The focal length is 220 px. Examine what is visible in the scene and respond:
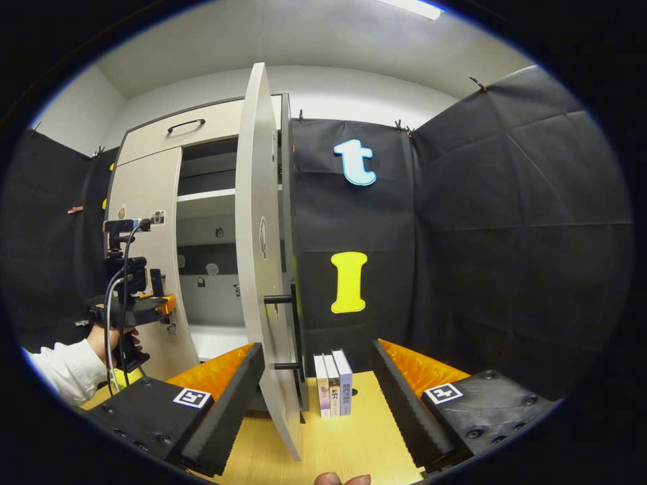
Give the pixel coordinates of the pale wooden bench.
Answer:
[340, 438]

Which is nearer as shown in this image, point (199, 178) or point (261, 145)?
point (261, 145)

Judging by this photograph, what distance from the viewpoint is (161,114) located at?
0.836 m

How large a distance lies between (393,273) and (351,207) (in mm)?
353

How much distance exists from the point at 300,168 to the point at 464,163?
642 mm

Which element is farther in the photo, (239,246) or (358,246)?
(358,246)

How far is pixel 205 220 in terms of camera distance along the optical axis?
0.693 metres

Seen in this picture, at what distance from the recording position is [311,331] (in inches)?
31.00

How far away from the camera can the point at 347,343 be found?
0.805 m

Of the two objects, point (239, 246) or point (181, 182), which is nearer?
point (239, 246)

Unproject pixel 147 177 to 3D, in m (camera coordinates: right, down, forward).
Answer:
(-0.352, -0.153, 0.308)

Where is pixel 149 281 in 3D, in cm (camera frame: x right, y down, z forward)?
(-31.8, 7.9, 29.6)

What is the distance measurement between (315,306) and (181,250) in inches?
22.51

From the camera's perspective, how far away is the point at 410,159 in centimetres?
91.2

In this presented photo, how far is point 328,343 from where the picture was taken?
31.26 inches

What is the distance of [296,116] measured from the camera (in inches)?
34.63

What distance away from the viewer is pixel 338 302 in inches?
31.88

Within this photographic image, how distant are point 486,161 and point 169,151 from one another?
2.885 feet
